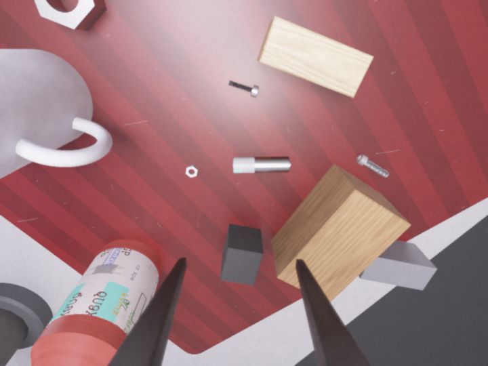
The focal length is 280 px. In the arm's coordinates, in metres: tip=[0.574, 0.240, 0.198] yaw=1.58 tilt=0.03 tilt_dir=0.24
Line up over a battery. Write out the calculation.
Battery: at (261, 165)
Going straight down, the gripper lands at: (241, 170)
Gap right in the image ≈ 0.018 m
Gap up in the image ≈ 0.005 m
Image right, in the arm's axes = (cos(yaw), sin(yaw)) = (cos(1.58), sin(1.58)) = (-0.009, 1.000)
Image up, in the arm's axes = (-sin(yaw), cos(yaw)) = (-1.000, -0.009)
Move = gap right × image right + gap up × image up = 0.018 × (-0.009, 1.000) + 0.005 × (-1.000, -0.009) = (-0.005, 0.018) m
New position = tip + move = (0.574, 0.240) + (-0.005, 0.018) = (0.569, 0.258) m
Length of the move = √((-0.005)² + 0.018²) = 0.019 m
Lined up to begin with (within 0.02 m)? 0.019 < 0.02, so yes
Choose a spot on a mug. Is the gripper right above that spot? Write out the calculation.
Mug: at (44, 112)
Going straight down, the gripper lands at: (241, 170)
Gap right in the image ≈ -0.126 m
Gap up in the image ≈ 0.058 m
Image right, in the arm's axes = (cos(yaw), sin(yaw)) = (cos(1.58), sin(1.58)) = (-0.009, 1.000)
Image up, in the arm's axes = (-sin(yaw), cos(yaw)) = (-1.000, -0.009)
Move = gap right × image right + gap up × image up = -0.126 × (-0.009, 1.000) + 0.058 × (-1.000, -0.009) = (-0.057, -0.127) m
New position = tip + move = (0.574, 0.240) + (-0.057, -0.127) = (0.517, 0.113) m
Length of the move = √((-0.057)² + (-0.127)²) = 0.139 m
Lined up (within 0.02 m)? 0.139 ≥ 0.02, so no
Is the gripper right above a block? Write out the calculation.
Block: at (241, 255)
Going straight down, the gripper lands at: (241, 170)
Gap right in the image ≈ 0.001 m
Gap up in the image ≈ -0.072 m
Image right, in the arm's axes = (cos(yaw), sin(yaw)) = (cos(1.58), sin(1.58)) = (-0.009, 1.000)
Image up, in the arm's axes = (-sin(yaw), cos(yaw)) = (-1.000, -0.009)
Move = gap right × image right + gap up × image up = 0.001 × (-0.009, 1.000) + (-0.072) × (-1.000, -0.009) = (0.072, 0.002) m
New position = tip + move = (0.574, 0.240) + (0.072, 0.002) = (0.646, 0.242) m
Length of the move = √(0.072² + 0.002²) = 0.072 m
Lined up (within 0.02 m)? 0.072 ≥ 0.02, so no
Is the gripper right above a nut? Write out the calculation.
Nut: at (190, 173)
Going straight down, the gripper lands at: (241, 170)
Gap right in the image ≈ -0.047 m
Gap up in the image ≈ -0.010 m
Image right, in the arm's axes = (cos(yaw), sin(yaw)) = (cos(1.58), sin(1.58)) = (-0.009, 1.000)
Image up, in the arm's axes = (-sin(yaw), cos(yaw)) = (-1.000, -0.009)
Move = gap right × image right + gap up × image up = -0.047 × (-0.009, 1.000) + (-0.010) × (-1.000, -0.009) = (0.010, -0.047) m
New position = tip + move = (0.574, 0.240) + (0.010, -0.047) = (0.584, 0.193) m
Length of the move = √(0.010² + (-0.047)²) = 0.048 m
Lined up (within 0.02 m)? 0.048 ≥ 0.02, so no
